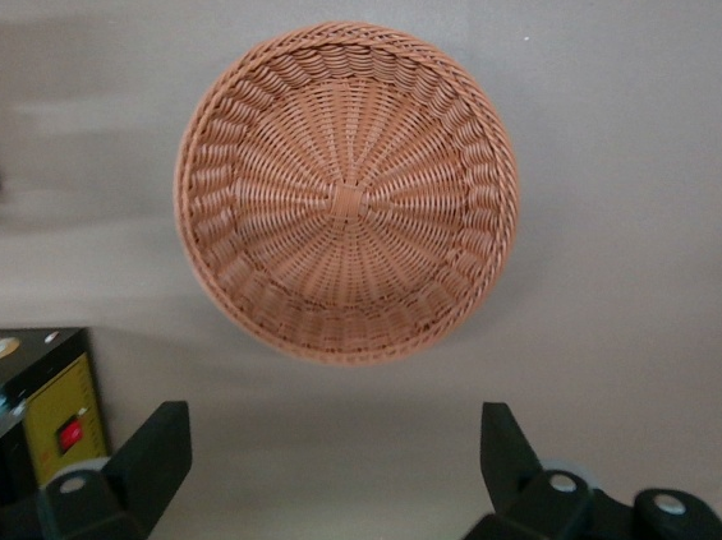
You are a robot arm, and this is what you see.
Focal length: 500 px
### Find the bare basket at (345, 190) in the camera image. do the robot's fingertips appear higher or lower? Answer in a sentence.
In the camera image, the robot's fingertips appear lower than the bare basket at (345, 190).

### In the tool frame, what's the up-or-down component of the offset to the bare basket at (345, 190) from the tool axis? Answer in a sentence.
For the arm to point straight at the bare basket at (345, 190), its up/down shift in the gripper's own frame is 58 mm up.

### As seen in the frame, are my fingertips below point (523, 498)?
No.

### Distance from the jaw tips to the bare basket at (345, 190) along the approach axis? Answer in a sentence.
Along the tool axis, the bare basket at (345, 190) sits beyond the tool tip by 313 mm.

